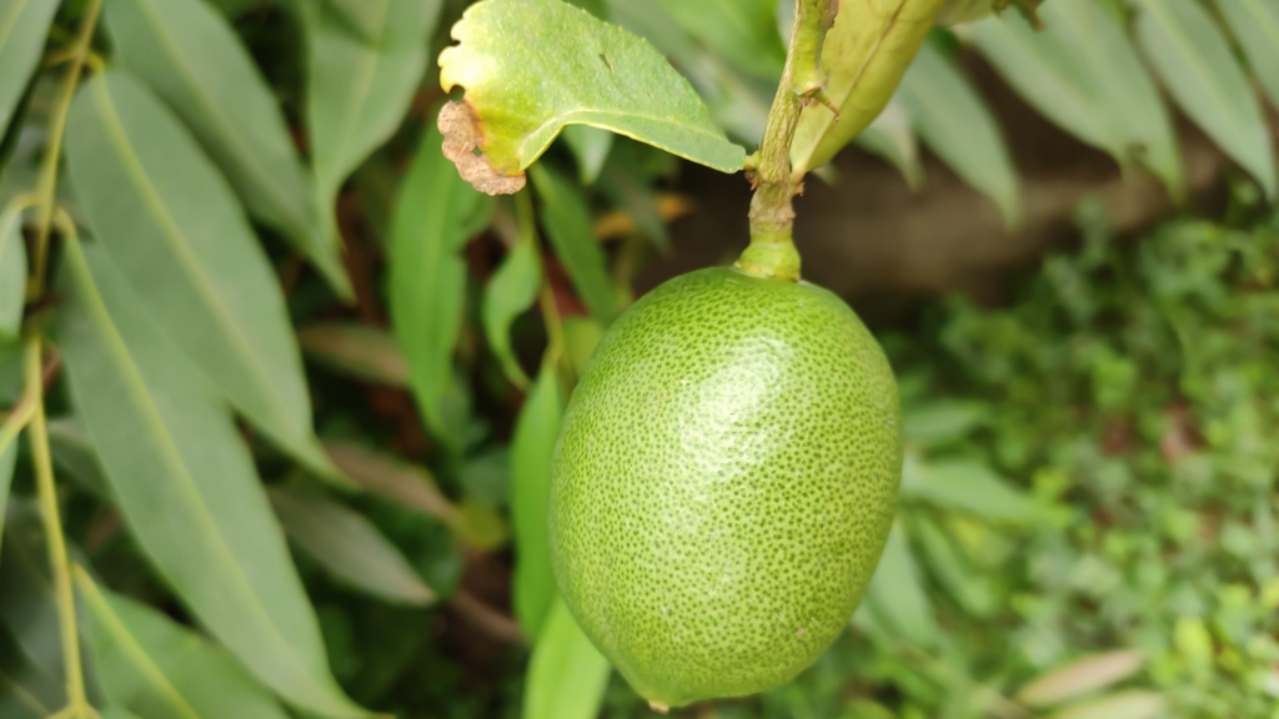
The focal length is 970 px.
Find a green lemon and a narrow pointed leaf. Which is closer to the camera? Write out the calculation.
Green lemon: at (723, 482), depth ≈ 14.0 cm
Narrow pointed leaf: at (190, 256), depth ≈ 20.6 cm
Depths: 14.0 < 20.6
Closer: green lemon
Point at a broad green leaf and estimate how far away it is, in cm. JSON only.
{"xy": [187, 483], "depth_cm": 20.6}
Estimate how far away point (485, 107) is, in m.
0.124
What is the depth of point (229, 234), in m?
0.207
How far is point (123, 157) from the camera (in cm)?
20.5
